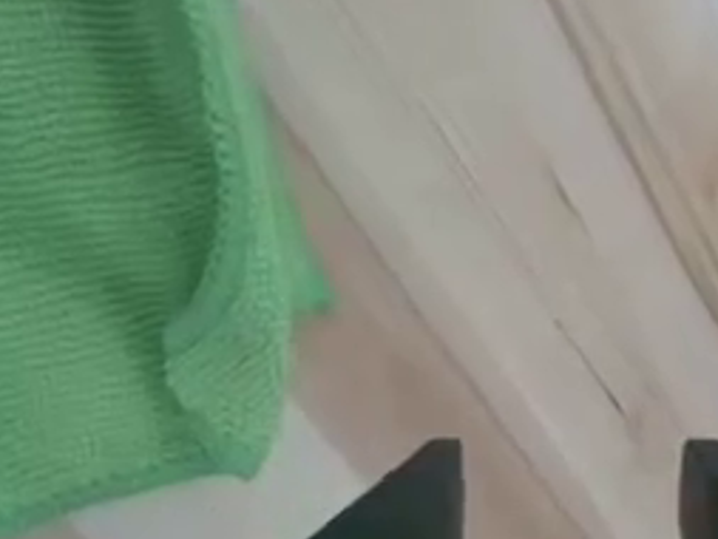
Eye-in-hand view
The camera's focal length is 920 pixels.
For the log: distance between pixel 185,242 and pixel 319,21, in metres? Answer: 0.053 m
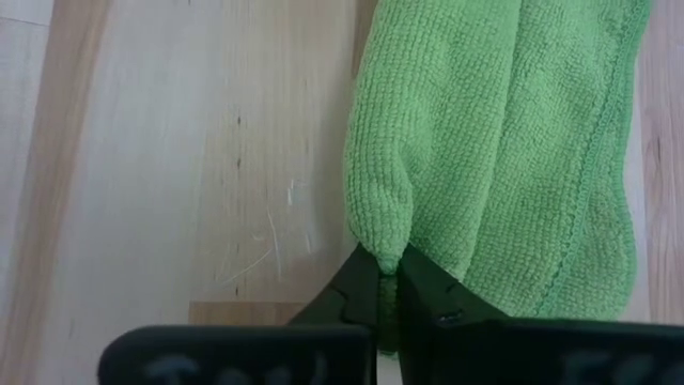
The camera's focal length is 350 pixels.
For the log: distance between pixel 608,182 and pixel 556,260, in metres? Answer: 0.035 m
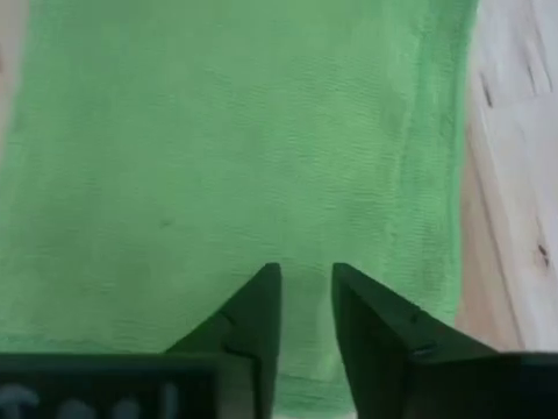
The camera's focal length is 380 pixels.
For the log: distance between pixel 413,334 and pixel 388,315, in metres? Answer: 0.007 m
